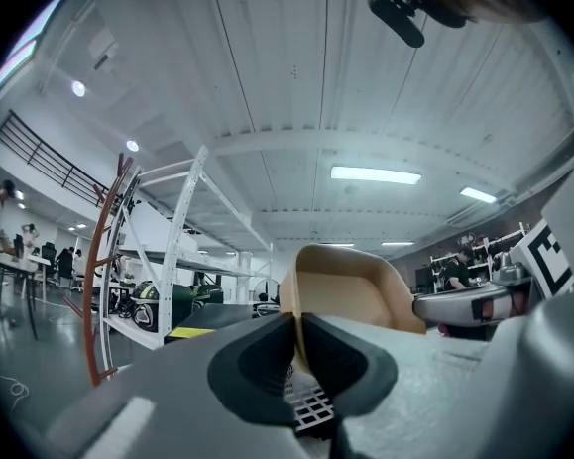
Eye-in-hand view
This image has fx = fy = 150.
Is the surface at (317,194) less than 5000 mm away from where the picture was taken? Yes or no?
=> Yes.
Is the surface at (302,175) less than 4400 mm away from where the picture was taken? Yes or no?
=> Yes.
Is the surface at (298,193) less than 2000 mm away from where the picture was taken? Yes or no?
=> No.
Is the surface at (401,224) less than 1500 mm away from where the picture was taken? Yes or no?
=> No.
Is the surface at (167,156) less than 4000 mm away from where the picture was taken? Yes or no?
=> Yes.
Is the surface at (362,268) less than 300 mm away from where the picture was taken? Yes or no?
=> Yes.
